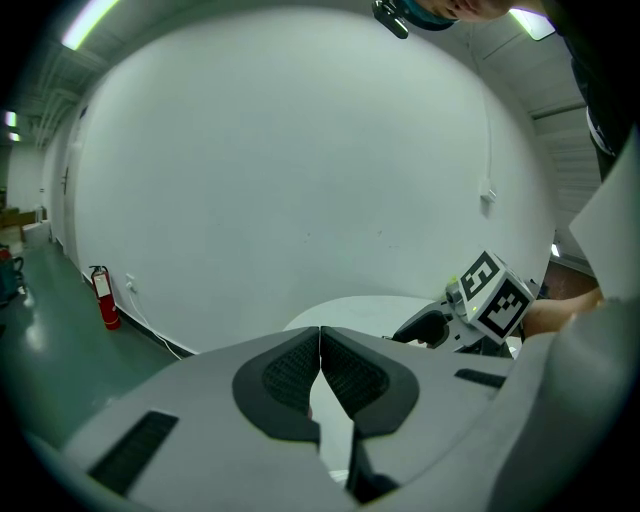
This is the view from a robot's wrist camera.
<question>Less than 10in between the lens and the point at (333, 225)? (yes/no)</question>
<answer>no</answer>
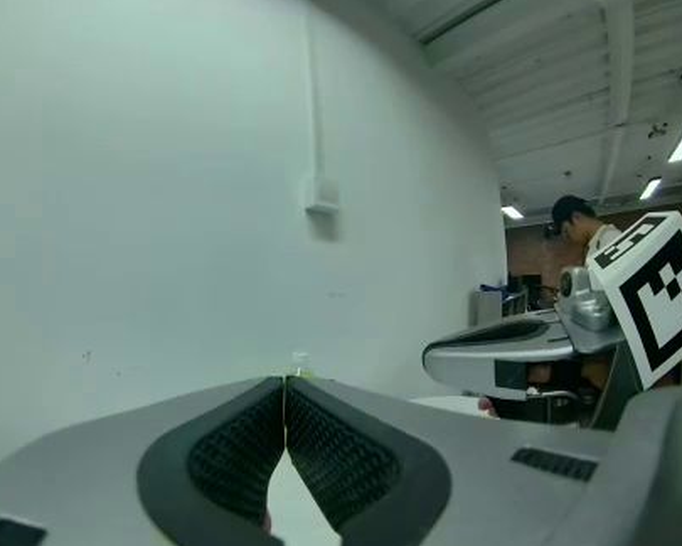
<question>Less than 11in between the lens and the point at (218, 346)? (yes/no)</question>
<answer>no</answer>
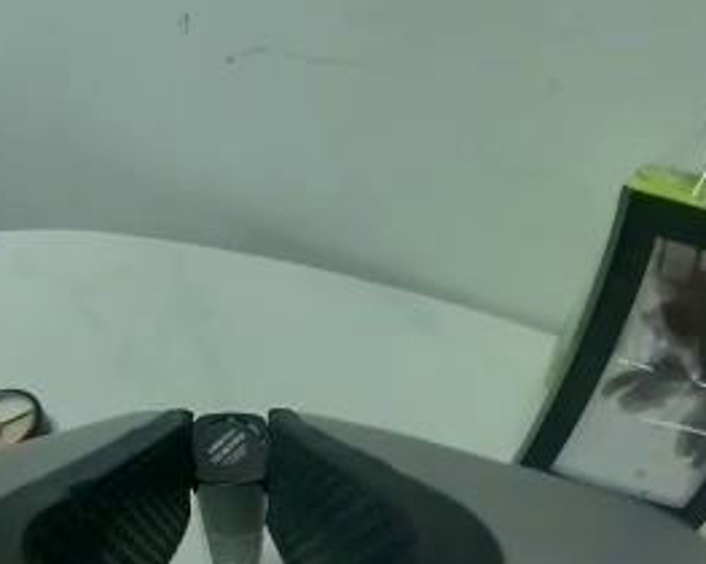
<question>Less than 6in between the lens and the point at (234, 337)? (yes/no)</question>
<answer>no</answer>
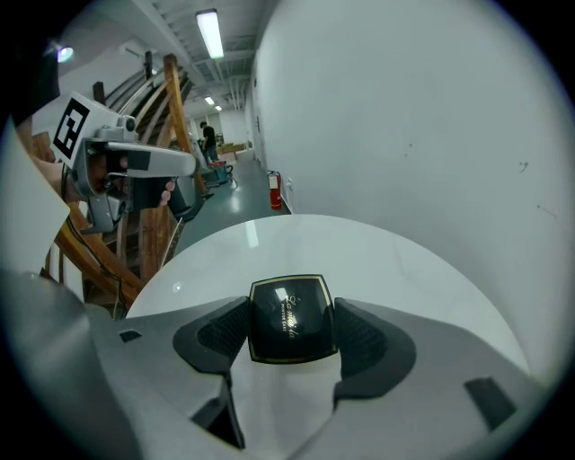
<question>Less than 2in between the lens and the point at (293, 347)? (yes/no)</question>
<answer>no</answer>
